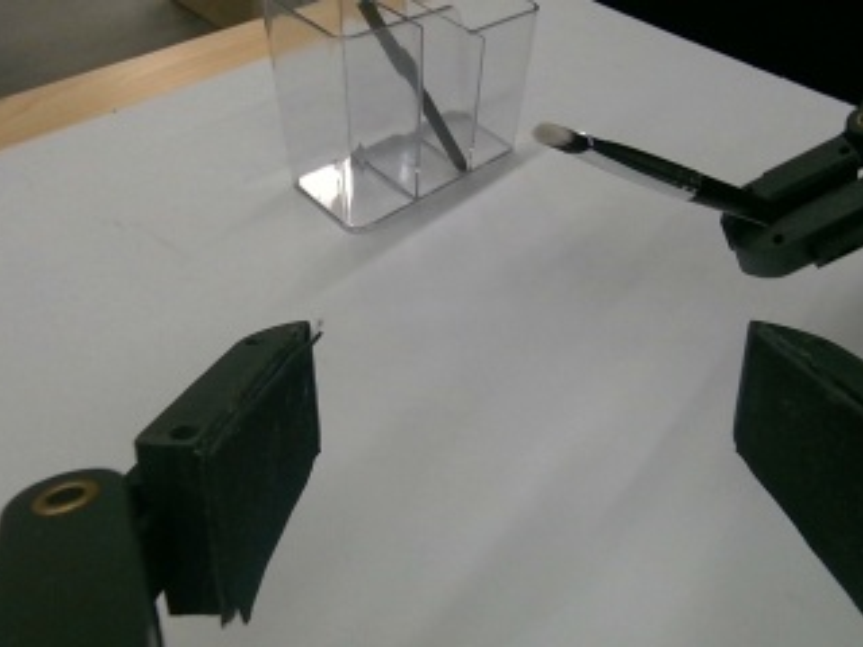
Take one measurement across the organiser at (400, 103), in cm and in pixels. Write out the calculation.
Physical size ~ 13.1 cm
Opposite edges: (281, 114), (516, 114)
Size in the image = 516 - 281 = 235 px
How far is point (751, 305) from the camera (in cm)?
29.1
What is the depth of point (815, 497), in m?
0.082
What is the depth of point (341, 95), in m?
0.243
